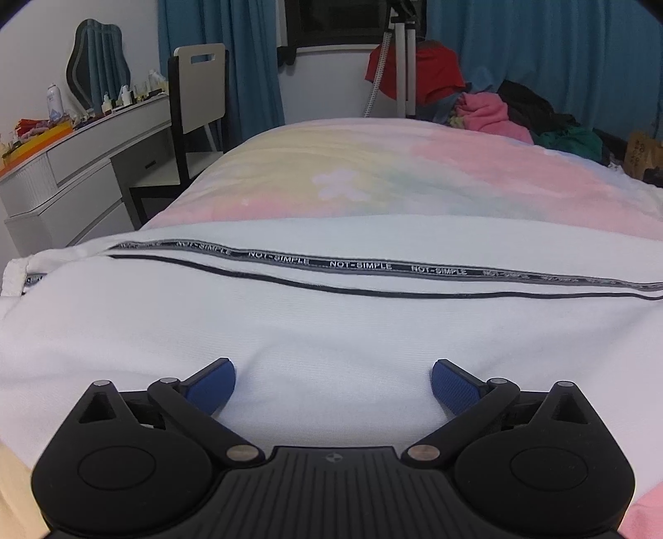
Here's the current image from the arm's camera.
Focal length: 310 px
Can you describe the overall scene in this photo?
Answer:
The photo shows a bedroom, with a white garment or cloth spread over pastel bedding in front of a black gripper. Behind it are a dressing table with a mirror, a chair, curtains and a pile of clothes.
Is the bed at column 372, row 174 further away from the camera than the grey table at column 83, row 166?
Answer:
Nope.
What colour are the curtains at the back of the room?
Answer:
The curtains are blue.
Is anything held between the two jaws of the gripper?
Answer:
No, the jaws are open and nothing is gripped between them, though white fabric lies right by their tips.
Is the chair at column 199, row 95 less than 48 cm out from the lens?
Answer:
Nope.
